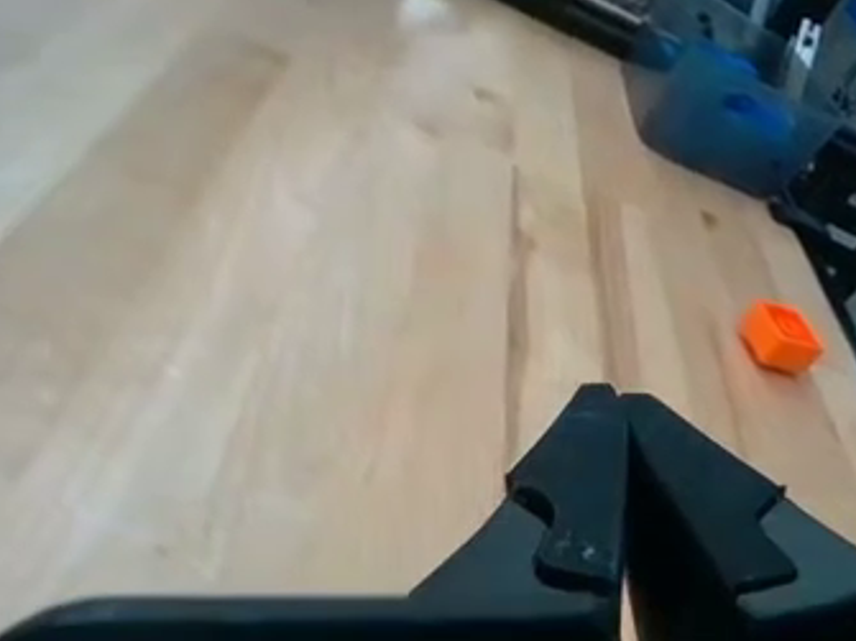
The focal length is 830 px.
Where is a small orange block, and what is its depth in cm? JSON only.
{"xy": [783, 343], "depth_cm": 44.6}
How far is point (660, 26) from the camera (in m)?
0.741
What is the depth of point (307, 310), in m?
0.323
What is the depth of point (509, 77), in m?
0.614
